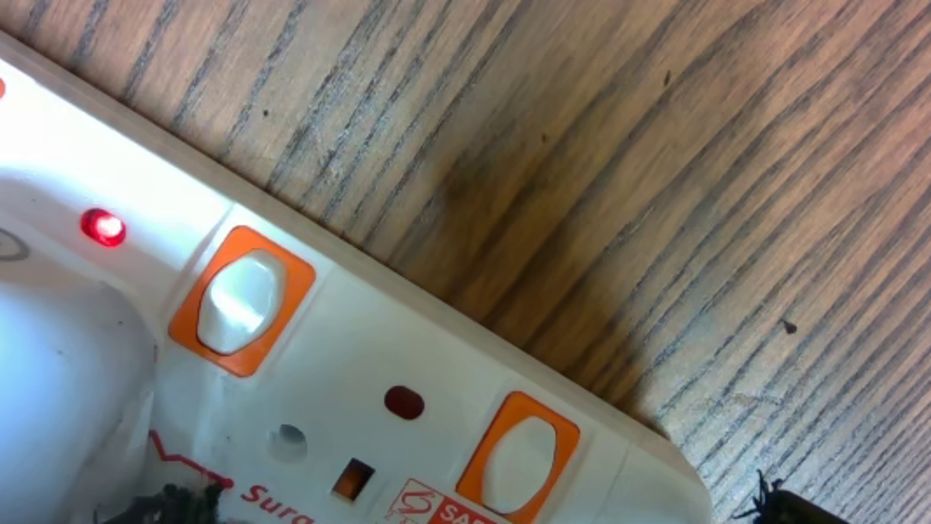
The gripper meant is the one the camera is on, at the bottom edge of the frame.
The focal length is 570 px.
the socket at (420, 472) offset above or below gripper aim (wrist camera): Up: 0.4 cm.
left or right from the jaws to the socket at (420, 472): Left.
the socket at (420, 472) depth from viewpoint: 10.0 cm.
